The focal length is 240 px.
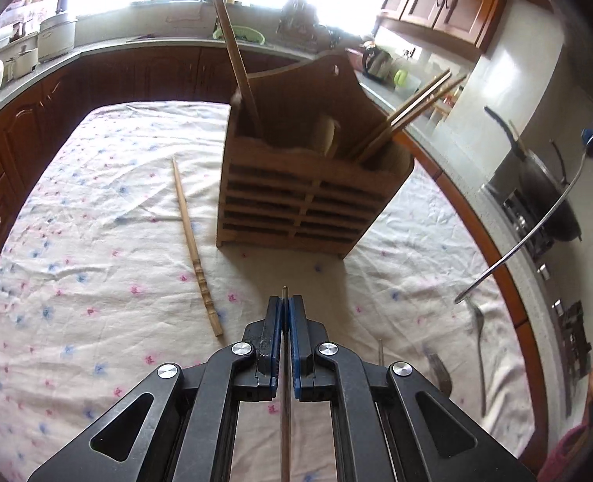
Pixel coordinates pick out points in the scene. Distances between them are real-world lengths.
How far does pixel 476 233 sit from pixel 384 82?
122.6 cm

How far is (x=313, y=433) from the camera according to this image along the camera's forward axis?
14.6 cm

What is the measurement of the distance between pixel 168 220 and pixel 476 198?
634mm

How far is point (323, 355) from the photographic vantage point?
0.230ft

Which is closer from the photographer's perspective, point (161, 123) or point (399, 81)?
point (161, 123)

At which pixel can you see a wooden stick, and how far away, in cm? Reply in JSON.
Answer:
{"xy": [238, 63], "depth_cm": 13.0}

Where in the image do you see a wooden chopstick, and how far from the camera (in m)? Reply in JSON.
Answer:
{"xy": [192, 246], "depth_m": 0.211}

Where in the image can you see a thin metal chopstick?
(284,399)

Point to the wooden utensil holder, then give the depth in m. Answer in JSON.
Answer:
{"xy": [309, 203], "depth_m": 0.197}

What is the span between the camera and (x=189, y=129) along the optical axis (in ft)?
1.097

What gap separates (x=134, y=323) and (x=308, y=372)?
161mm

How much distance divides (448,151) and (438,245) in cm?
47.8

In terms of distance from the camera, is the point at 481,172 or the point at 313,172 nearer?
the point at 313,172

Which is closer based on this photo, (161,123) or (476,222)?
(161,123)

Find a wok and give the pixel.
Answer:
(547, 196)

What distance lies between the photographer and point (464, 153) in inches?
29.52

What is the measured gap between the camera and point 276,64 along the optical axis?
1.007 m

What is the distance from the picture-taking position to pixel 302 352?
71mm

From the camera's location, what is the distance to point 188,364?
0.152 m

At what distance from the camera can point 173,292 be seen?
7.16 inches

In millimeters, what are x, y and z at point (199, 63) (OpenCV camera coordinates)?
(-473, -903, 898)

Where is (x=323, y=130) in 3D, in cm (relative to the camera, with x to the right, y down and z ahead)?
(2.1, -8.4, 16.8)
